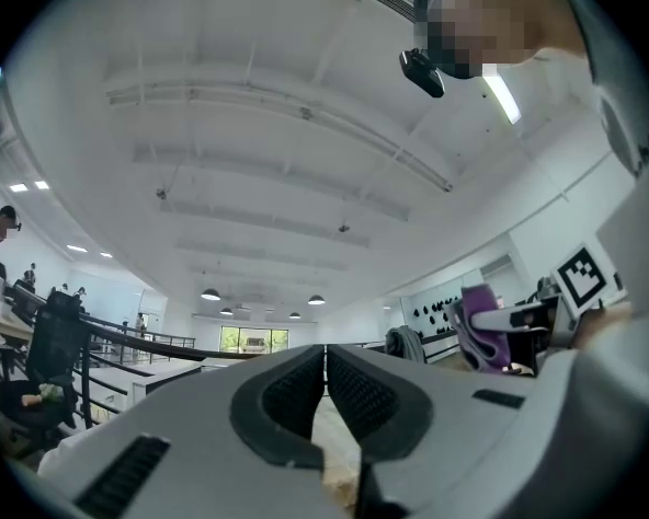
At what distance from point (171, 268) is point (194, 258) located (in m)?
1.048

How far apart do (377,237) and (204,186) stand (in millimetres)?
4387

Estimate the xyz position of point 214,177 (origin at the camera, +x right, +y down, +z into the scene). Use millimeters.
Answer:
(-2020, -1509, 2518)

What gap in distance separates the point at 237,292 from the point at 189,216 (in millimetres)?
3725

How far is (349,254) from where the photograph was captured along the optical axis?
197.89 inches

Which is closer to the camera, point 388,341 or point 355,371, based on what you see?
point 355,371

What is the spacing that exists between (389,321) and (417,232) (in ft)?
10.529

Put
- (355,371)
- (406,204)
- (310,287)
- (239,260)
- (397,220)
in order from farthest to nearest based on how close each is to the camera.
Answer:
(310,287) > (239,260) > (397,220) > (406,204) > (355,371)

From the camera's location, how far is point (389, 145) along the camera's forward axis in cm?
197.0

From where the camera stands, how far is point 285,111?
1.574 meters

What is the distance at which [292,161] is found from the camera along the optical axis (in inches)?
95.54

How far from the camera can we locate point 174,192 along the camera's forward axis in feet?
8.380

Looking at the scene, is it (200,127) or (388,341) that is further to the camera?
(200,127)

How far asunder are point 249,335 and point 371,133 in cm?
694.5

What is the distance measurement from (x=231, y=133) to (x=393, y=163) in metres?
2.545

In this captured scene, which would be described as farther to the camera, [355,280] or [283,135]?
[355,280]

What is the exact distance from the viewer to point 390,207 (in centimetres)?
347.8

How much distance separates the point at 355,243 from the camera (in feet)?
14.947

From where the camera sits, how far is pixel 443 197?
296.9cm

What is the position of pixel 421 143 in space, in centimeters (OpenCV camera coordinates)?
(145.3, -172.7, 196.9)

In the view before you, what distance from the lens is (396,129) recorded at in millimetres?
1808

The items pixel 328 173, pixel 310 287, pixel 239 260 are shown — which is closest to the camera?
pixel 328 173

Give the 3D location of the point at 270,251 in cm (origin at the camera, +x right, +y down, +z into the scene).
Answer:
(-157.4, -24.0, 464.8)
